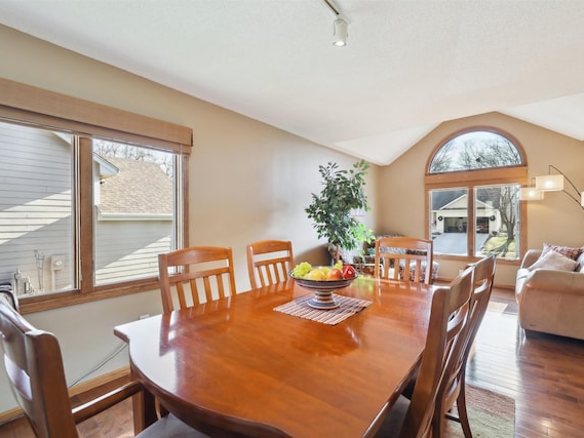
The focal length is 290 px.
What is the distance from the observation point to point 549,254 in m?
3.91

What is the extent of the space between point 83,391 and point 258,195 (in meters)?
2.25

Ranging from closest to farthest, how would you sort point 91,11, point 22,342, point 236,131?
point 22,342
point 91,11
point 236,131

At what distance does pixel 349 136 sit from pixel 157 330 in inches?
138

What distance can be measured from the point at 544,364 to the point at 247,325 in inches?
108

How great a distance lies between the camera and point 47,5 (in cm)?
156

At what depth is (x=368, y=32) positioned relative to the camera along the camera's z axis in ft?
5.77

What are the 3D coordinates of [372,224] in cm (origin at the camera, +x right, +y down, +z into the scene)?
(172, 11, 628)

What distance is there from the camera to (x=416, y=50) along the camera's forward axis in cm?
194

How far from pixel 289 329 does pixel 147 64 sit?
2.13 m

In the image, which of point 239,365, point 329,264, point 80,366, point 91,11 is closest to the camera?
point 239,365

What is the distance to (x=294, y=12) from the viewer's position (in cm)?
159

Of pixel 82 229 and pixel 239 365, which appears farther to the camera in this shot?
pixel 82 229

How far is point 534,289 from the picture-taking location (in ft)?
9.47

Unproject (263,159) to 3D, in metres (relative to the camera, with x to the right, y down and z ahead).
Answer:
(-0.34, -0.70, 3.45)

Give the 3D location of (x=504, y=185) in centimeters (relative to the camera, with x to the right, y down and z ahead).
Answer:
(385, -61, 530)

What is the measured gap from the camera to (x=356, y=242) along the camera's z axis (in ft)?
13.8

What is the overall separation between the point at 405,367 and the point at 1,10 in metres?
2.61

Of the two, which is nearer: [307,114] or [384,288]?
[384,288]

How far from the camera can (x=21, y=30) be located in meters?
1.78

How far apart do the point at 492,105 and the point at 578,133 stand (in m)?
2.99

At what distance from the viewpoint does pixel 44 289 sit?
1976mm

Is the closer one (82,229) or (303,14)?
(303,14)
